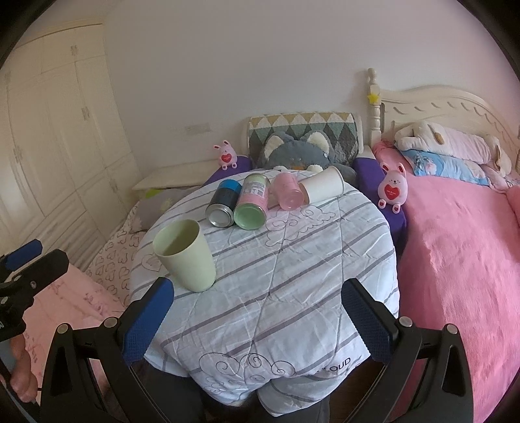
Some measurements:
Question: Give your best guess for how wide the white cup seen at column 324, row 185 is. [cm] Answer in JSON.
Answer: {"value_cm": 6.3}

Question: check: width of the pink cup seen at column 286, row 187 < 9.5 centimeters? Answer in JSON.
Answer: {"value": true}

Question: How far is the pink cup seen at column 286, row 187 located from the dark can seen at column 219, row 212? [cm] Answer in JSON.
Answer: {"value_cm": 15.0}

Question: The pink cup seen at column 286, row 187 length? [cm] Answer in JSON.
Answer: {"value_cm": 8.6}

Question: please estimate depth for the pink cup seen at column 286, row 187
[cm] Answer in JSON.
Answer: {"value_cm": 42.1}

